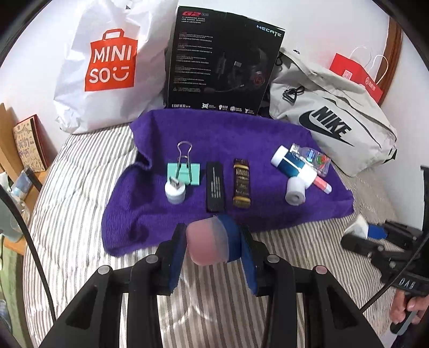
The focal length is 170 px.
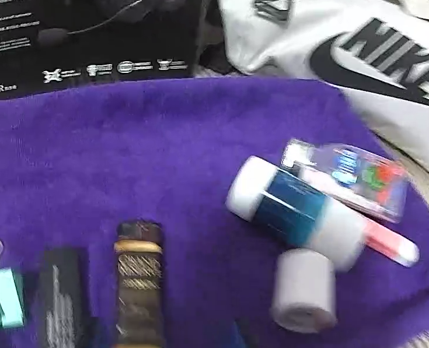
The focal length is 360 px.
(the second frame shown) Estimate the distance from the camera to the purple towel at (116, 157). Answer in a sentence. It's 23.1 centimeters away.
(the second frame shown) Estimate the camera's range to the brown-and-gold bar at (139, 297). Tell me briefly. Estimated at 15.5 centimeters.
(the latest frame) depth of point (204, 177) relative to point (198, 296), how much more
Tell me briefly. Roughly 6.0 centimeters.
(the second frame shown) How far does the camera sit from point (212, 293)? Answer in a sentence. It's about 17.5 centimeters away.
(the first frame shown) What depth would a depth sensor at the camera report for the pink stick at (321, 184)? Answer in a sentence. It's roughly 24.6 centimeters from the lens.
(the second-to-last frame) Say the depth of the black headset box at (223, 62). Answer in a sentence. I'd say 24.9 centimeters.
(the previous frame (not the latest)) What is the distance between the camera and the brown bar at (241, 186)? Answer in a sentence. The depth is 21.1 centimeters.
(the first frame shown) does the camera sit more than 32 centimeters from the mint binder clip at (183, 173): No.
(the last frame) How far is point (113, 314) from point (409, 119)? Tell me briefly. Around 27.3 centimeters, point to point.
